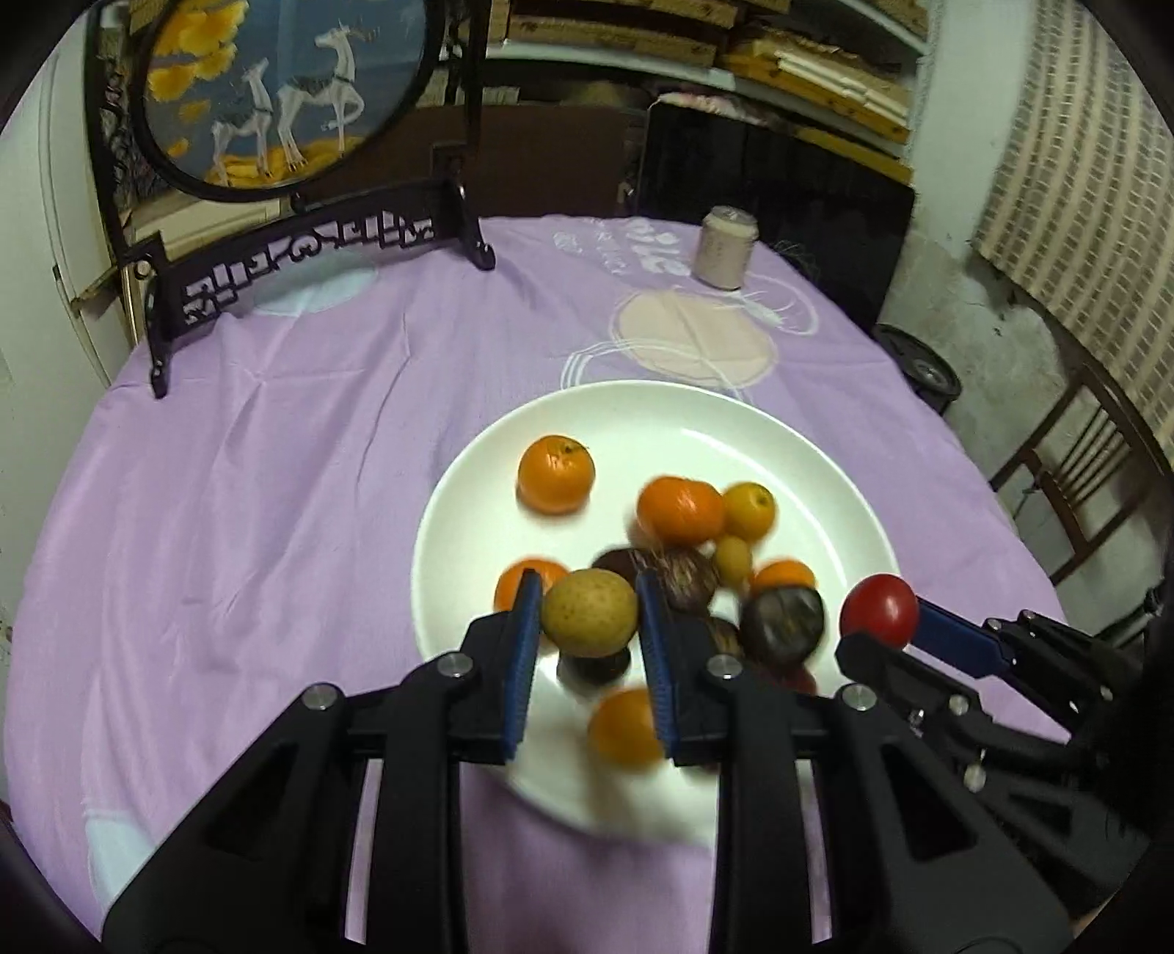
grip width for the orange oval fruit @ (556, 468) (centimeters): 3.9
farther from camera (the orange oval fruit @ (556, 468) vs the white plate): white plate
depth reading for the yellow fruit @ (748, 501) (centimeters): 22.3
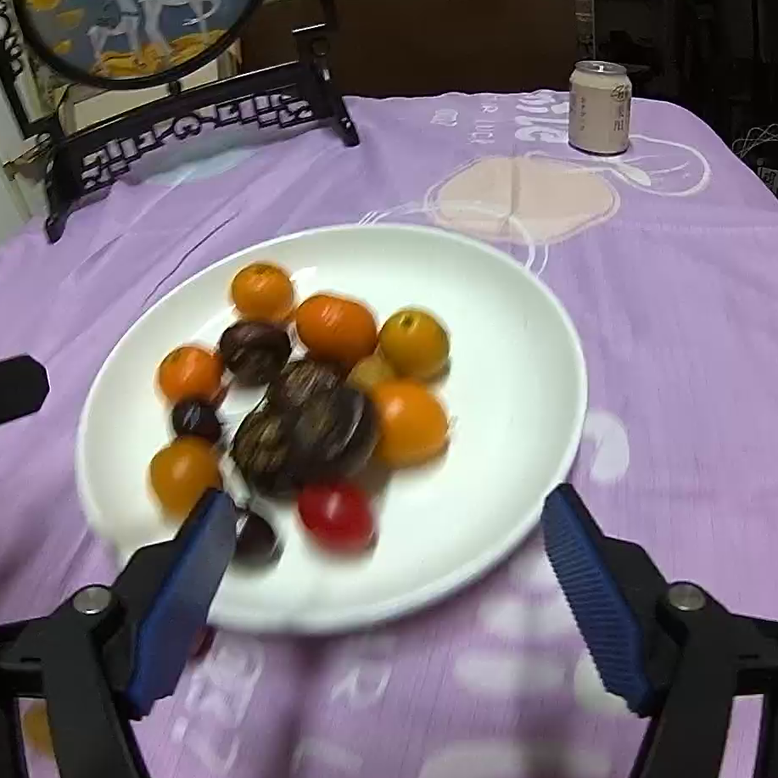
grip width for the dark brown fruit @ (255, 350) (centimeters): 3.8
farther from camera (the dark brown fruit @ (255, 350) vs the pale can): pale can
depth reading for the red tomato (centimeters): 19.3
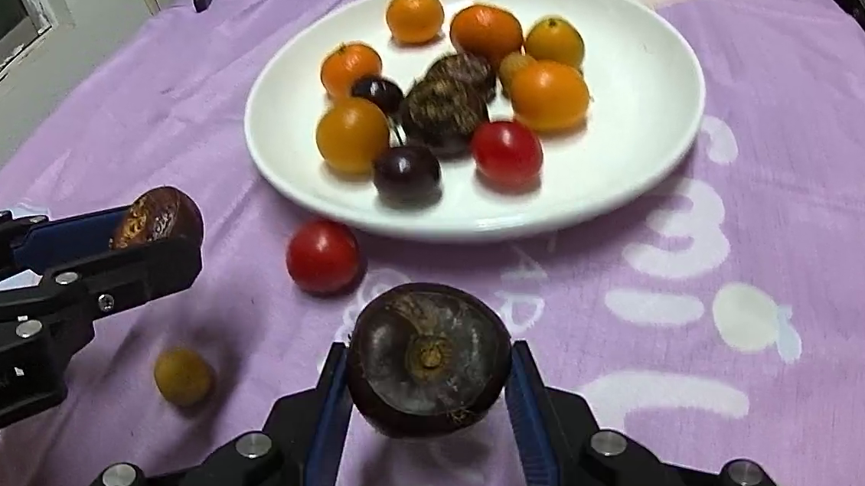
farther from camera (the red tomato @ (322, 252) vs the dark brown fruit @ (429, 350)): red tomato
depth reading for the white plate (centimeters): 24.8
